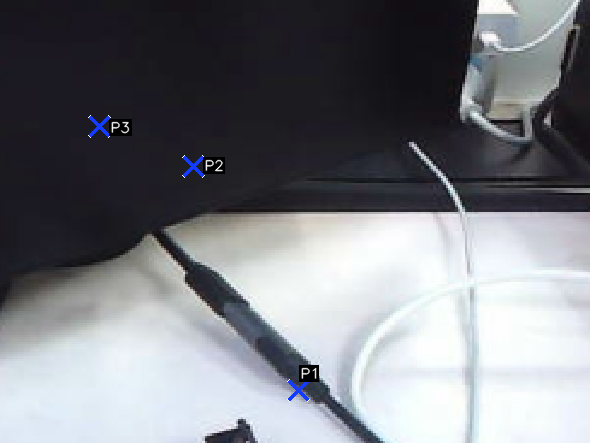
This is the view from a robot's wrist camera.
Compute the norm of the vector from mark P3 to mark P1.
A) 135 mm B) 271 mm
A
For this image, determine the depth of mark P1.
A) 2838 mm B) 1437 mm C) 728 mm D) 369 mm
D
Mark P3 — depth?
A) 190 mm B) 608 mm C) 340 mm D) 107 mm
C
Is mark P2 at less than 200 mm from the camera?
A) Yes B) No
B
